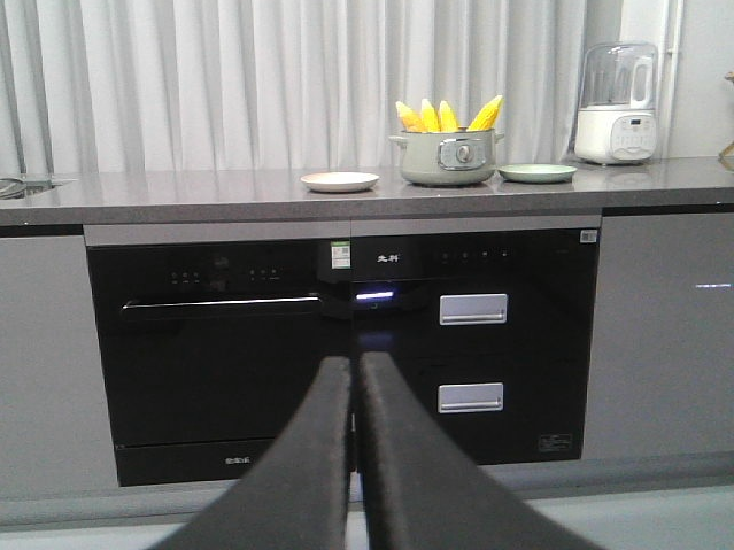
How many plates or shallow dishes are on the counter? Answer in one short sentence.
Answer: There are two plates on the counter.
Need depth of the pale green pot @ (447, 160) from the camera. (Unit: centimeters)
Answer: Approximately 134 cm.
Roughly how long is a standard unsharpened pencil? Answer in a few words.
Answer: About 19 centimetres
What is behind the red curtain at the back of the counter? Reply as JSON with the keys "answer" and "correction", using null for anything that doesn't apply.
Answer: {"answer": null, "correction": "The curtain behind the counter is white or pale grey, not red, and what is behind it can't be seen."}
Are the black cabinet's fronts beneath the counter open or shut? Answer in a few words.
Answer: They are shut.
